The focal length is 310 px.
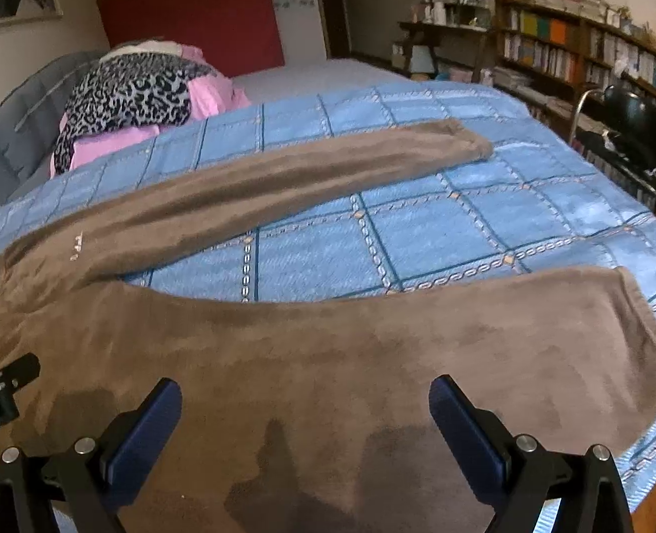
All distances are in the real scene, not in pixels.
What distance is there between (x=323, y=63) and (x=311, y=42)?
128.1 centimetres

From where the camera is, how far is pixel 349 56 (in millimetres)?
4282

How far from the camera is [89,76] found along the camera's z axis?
94.4cm

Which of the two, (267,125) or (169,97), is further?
(169,97)

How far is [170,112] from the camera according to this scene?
87.1 centimetres

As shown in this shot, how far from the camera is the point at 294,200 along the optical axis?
37.1 cm

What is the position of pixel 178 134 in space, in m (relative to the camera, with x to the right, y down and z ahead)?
(-0.333, -0.309, 0.598)

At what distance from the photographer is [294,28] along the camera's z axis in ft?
9.220

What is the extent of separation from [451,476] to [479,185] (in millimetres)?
361

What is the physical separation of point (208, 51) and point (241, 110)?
290.4cm

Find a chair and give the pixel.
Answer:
[635, 126]

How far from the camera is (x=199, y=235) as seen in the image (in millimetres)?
341

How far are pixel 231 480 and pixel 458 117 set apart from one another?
686mm

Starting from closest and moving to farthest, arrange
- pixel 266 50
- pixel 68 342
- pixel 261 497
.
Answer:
pixel 261 497 < pixel 68 342 < pixel 266 50

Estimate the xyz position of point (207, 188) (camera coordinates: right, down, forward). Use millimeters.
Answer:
(-168, -113, 405)

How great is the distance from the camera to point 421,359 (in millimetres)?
197

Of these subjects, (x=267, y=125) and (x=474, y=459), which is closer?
(x=474, y=459)

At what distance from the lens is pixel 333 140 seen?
481mm
